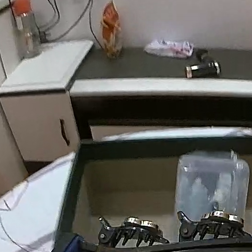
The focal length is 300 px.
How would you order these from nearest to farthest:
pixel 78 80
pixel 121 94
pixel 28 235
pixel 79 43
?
pixel 28 235, pixel 121 94, pixel 78 80, pixel 79 43

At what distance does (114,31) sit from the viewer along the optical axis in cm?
113.3

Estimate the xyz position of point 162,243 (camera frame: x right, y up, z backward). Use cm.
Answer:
(1.2, -4.2, -9.8)

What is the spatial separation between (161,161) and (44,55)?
3.642ft

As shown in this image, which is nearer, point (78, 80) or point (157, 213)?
point (157, 213)

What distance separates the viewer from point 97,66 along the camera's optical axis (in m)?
1.14

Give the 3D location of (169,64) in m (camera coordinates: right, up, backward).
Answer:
(0.158, 0.234, -1.093)

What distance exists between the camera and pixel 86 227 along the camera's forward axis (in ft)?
0.67

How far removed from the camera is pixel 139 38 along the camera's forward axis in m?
1.24

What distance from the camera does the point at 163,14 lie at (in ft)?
3.82

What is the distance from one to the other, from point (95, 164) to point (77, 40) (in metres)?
1.17

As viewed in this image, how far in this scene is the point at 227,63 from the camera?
42.43 inches

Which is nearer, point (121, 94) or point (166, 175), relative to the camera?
point (166, 175)

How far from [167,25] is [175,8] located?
81mm

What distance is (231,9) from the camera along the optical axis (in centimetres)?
110.0

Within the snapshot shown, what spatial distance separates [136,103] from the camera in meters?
0.99

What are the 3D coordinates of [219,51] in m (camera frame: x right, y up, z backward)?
(0.378, 0.320, -1.166)

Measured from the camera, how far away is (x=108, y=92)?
0.98 m

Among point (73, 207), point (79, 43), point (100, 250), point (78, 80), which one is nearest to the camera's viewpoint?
point (100, 250)

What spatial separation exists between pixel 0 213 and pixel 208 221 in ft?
0.67

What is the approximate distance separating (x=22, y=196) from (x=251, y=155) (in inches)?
7.85

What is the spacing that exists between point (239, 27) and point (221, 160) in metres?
1.18

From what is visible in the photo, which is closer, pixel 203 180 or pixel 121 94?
pixel 203 180
